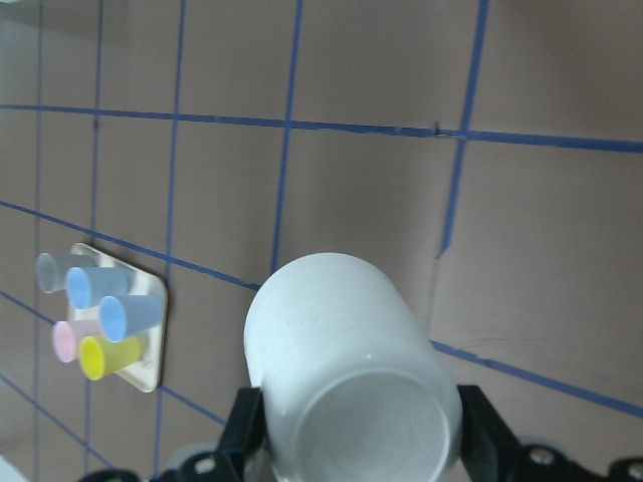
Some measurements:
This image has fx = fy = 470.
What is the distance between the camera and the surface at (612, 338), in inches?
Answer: about 17 inches
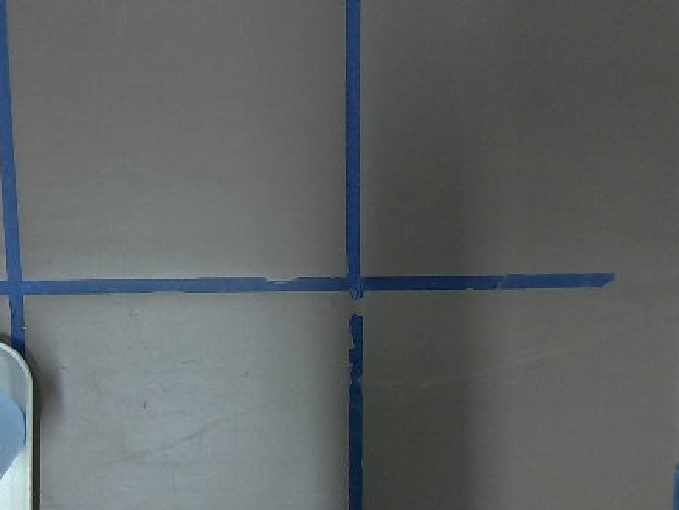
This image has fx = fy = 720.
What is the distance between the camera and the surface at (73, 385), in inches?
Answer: about 20 inches
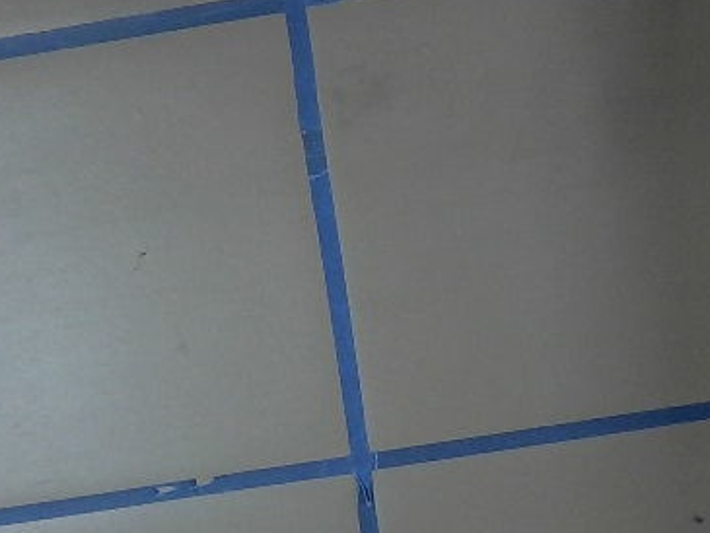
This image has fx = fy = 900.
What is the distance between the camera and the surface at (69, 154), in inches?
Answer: about 17 inches
